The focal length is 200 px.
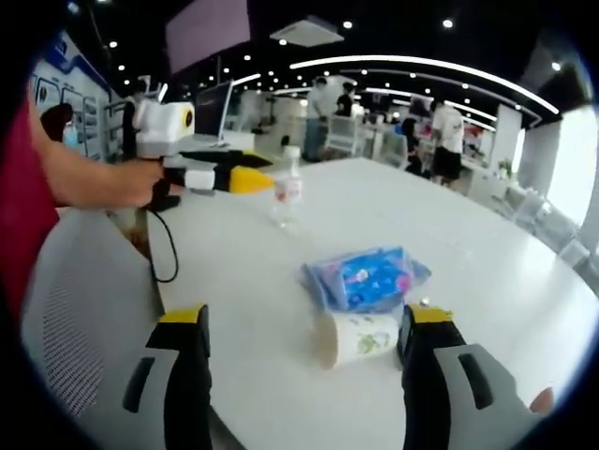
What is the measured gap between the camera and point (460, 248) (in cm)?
39.9

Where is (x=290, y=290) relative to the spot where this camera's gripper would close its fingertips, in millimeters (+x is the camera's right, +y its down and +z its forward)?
(-32, 52, 169)

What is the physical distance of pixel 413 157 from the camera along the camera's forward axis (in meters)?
2.226

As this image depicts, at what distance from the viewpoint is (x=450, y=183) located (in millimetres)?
2191

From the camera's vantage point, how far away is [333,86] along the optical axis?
3061 millimetres

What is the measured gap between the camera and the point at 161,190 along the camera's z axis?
0.222m

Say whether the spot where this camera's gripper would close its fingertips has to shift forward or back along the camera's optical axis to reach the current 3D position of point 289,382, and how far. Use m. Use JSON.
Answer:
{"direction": "forward", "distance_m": 0.043}

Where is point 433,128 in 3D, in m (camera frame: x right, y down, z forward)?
(1.750, -1.238, 2.043)

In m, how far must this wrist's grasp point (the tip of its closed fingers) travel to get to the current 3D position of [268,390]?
0.146

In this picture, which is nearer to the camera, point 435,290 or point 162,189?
point 162,189

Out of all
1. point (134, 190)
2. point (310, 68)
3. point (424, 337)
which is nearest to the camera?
point (424, 337)

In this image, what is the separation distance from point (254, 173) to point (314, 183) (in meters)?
0.520

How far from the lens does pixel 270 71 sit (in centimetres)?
419.1

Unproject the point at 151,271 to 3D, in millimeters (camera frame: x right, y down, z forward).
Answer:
(-287, 95, 284)

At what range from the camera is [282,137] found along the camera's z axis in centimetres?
486.1

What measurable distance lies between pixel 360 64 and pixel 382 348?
5.794 metres

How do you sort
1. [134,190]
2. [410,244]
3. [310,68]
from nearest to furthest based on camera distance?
1. [134,190]
2. [410,244]
3. [310,68]

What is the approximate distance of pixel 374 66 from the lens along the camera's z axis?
3.762 meters

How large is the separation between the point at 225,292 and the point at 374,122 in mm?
3697

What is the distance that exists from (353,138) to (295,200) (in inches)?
103.14

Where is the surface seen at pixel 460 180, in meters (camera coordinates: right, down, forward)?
(2.388, -0.615, 2.277)

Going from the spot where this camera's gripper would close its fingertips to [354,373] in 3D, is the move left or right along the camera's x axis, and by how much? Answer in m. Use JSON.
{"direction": "right", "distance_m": 0.049}

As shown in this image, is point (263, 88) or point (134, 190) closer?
point (134, 190)

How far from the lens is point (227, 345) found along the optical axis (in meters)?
0.204

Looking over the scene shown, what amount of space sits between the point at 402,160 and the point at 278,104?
12.314ft

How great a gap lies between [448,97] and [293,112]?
4.314m
